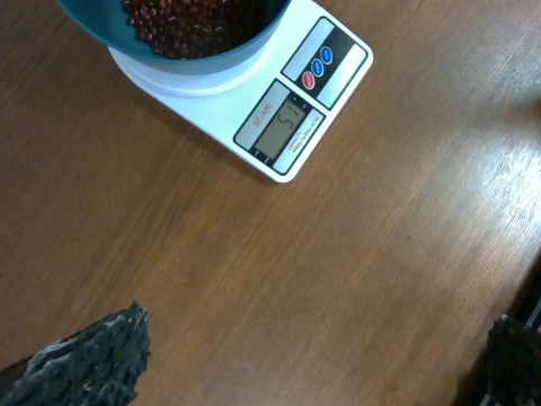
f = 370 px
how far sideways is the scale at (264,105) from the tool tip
left by 5.2 cm
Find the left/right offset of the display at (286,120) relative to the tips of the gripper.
left by 3.3 cm
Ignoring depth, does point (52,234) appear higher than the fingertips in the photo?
yes
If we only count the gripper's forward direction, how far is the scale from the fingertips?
~25.3 cm
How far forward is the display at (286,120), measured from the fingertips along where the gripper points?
~25.2 cm
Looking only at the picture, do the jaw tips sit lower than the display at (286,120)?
yes
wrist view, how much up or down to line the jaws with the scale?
up by 0.9 cm
